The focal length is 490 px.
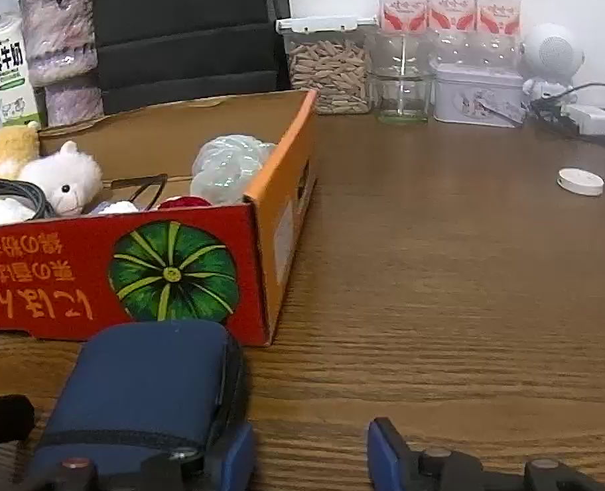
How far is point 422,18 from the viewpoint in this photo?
0.573 metres

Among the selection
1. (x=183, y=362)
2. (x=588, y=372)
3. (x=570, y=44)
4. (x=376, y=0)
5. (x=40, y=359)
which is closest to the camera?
(x=183, y=362)

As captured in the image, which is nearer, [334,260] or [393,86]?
[334,260]

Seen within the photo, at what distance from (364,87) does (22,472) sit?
0.545m

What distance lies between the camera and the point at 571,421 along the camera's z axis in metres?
0.164

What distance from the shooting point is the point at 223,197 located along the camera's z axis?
1.032 feet

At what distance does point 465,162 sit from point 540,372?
0.885ft

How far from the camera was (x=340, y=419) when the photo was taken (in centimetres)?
17.8

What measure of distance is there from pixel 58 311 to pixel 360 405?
15.0 cm

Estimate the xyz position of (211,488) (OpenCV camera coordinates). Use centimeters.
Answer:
(-1.8, 4.7, 8.6)

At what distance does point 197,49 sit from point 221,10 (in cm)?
6.0

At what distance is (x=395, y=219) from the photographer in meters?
0.327

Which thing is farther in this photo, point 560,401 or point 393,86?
point 393,86

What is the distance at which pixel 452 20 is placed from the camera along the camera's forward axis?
570 mm

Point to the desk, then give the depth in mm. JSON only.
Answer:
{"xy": [509, 314], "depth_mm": 227}

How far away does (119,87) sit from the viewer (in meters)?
0.632

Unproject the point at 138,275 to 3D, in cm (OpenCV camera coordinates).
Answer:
(-6.9, 1.2, 20.2)

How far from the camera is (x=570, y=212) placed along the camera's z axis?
12.89 inches
